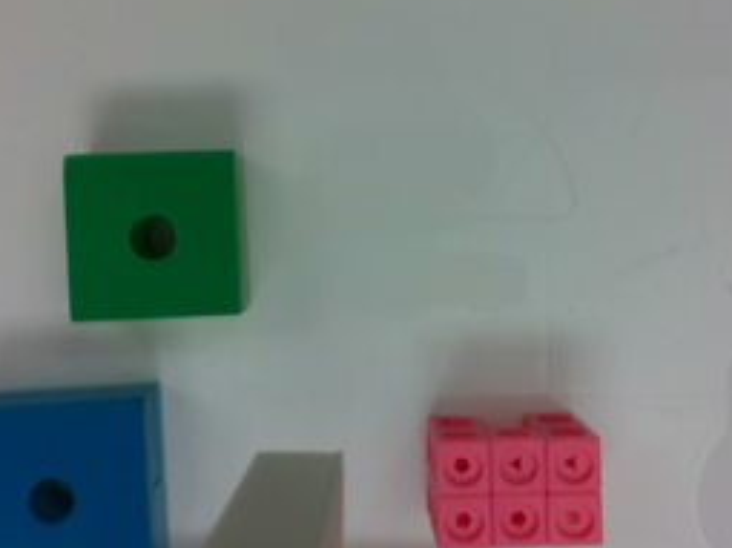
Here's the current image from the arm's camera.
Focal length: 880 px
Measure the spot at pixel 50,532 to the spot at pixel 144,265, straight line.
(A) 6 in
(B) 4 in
(B)
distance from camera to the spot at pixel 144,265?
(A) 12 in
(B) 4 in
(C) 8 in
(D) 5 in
(A)
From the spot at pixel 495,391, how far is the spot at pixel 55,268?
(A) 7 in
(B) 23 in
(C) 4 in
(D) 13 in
(A)
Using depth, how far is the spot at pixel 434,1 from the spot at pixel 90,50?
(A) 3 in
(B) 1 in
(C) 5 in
(C)
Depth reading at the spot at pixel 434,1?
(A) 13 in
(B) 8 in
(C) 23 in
(A)
